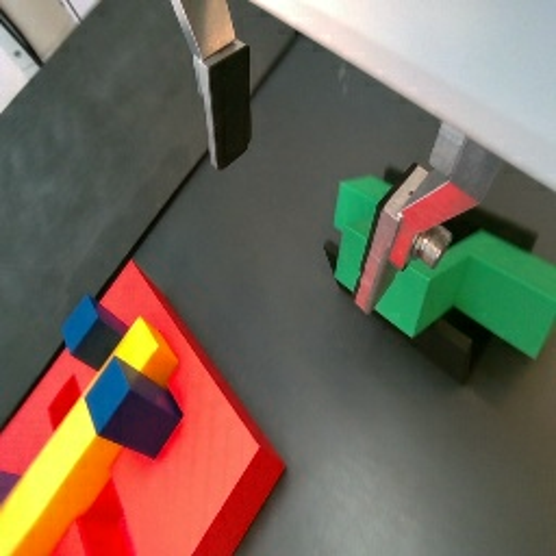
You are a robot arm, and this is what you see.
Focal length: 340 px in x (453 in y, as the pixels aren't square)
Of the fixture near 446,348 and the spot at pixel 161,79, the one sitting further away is the spot at pixel 161,79.
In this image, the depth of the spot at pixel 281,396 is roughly 29.6cm.
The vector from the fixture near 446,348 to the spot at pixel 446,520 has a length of 8.2cm.
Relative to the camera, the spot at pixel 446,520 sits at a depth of 21.6cm.
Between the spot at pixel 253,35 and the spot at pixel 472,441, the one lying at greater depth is the spot at pixel 253,35.
